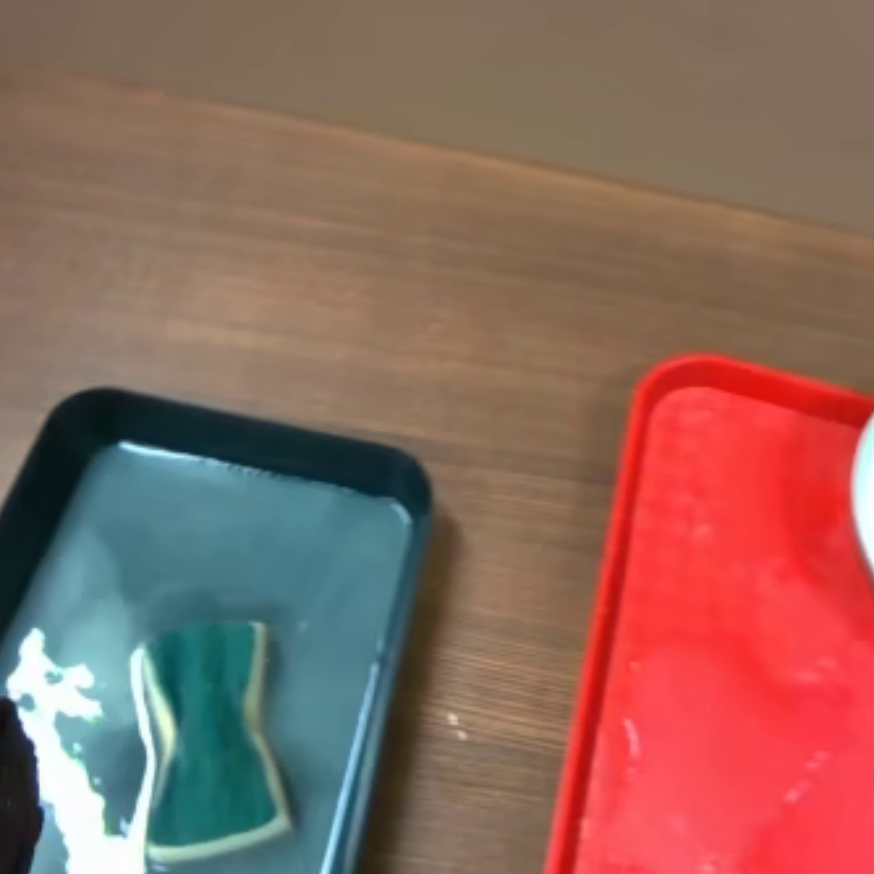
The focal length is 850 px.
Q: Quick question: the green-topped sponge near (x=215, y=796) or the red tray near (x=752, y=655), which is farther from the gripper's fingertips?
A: The red tray
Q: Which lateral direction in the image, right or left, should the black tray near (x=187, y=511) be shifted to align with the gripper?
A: Right
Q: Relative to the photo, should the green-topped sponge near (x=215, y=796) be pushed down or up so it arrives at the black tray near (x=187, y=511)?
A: Up
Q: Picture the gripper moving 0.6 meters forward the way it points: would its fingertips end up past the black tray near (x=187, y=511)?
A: Yes
